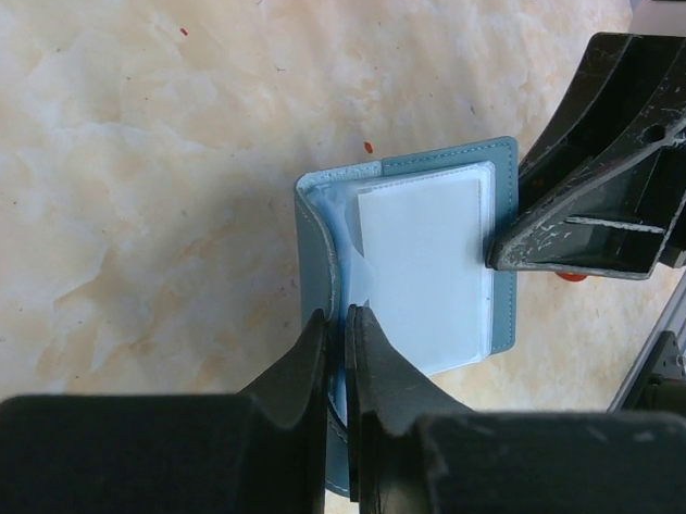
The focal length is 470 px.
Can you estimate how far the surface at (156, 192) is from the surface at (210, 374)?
About 79 millimetres.
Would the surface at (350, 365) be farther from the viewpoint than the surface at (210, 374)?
no
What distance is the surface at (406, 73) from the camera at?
Around 289 millimetres.
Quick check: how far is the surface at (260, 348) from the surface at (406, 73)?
Roughly 189 millimetres.
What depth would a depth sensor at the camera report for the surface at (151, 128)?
190 millimetres or so.
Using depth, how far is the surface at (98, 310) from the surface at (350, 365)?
Around 118 millimetres.
